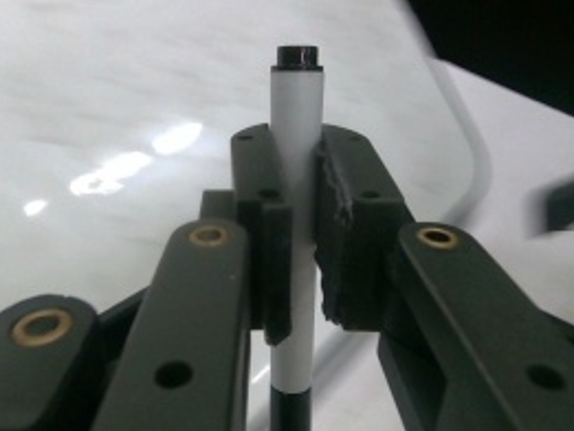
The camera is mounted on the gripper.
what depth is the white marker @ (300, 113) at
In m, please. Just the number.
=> 0.102
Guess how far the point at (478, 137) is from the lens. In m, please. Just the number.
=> 0.448
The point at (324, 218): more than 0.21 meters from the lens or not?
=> No.
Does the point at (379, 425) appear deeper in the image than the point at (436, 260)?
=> Yes.
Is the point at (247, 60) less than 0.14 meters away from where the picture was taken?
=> No.
